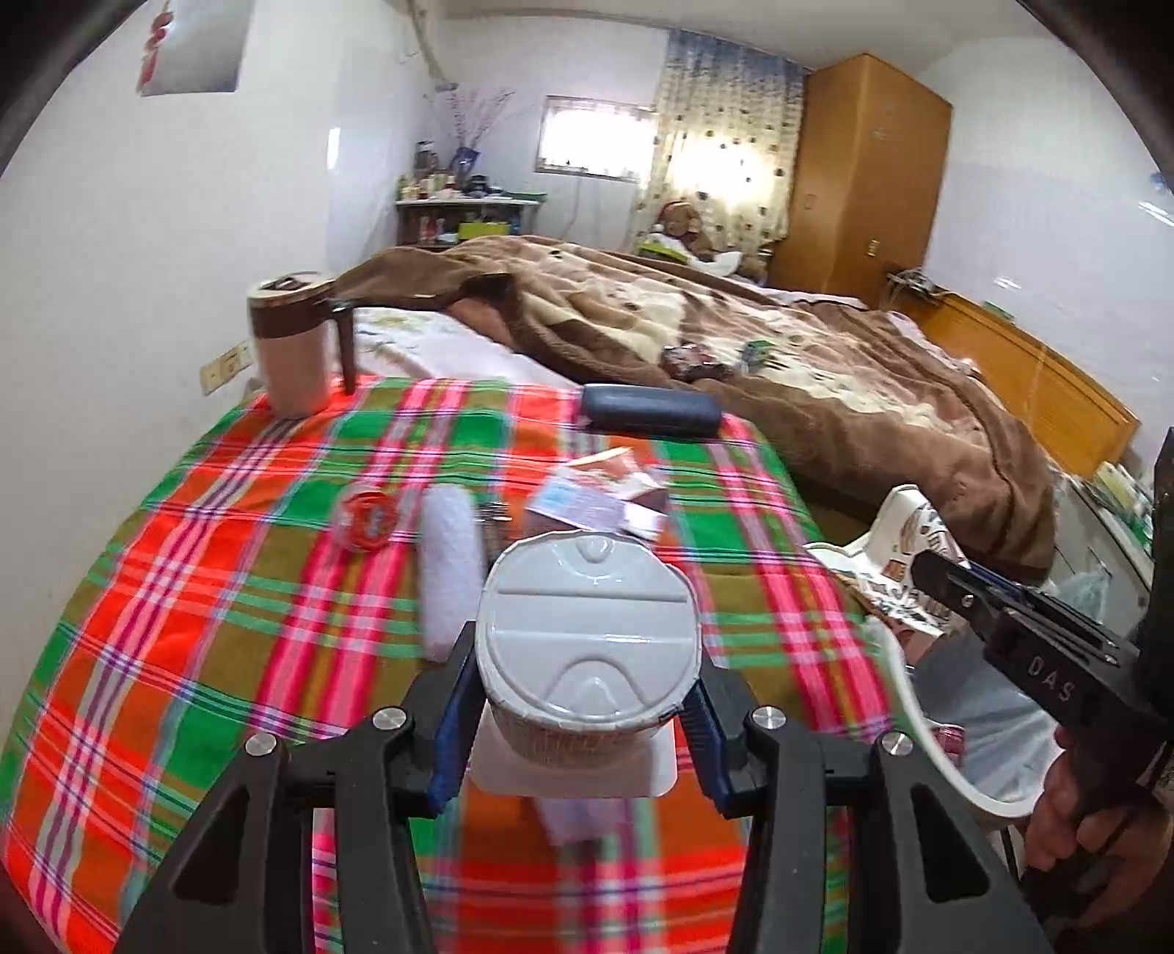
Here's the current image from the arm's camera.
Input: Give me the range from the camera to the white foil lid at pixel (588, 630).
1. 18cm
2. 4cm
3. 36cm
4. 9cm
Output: 4
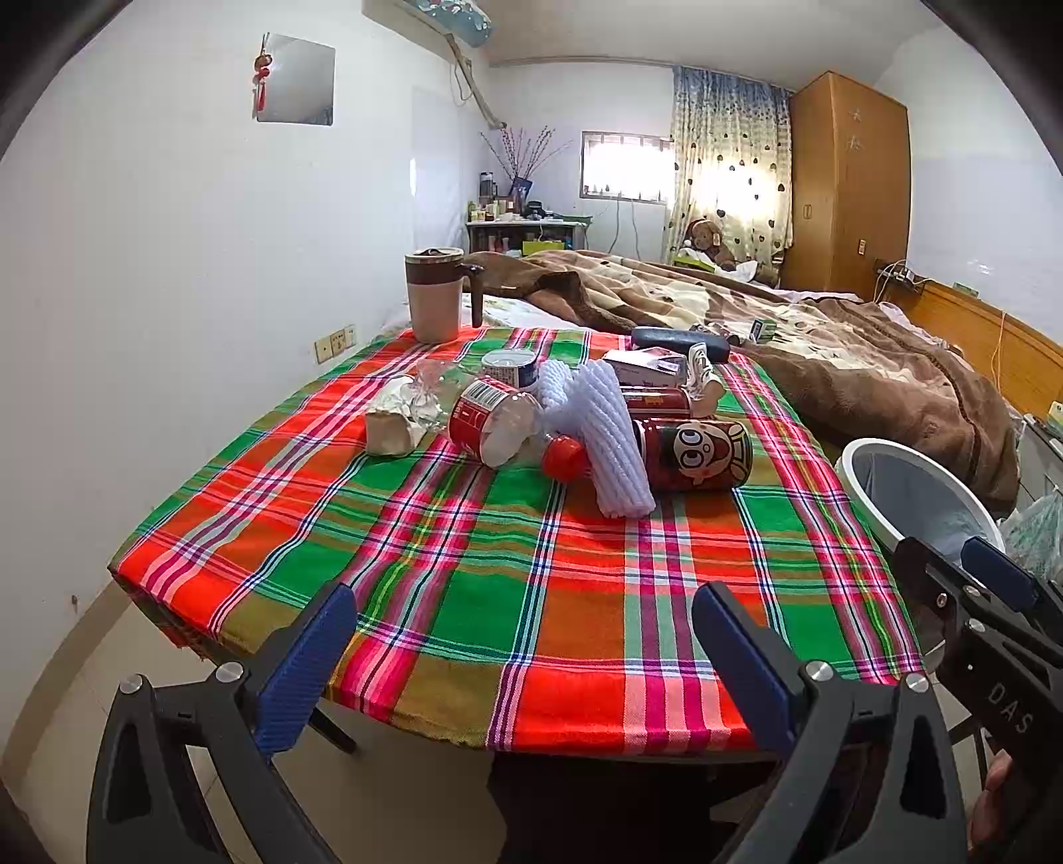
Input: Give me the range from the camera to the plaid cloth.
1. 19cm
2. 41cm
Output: 1
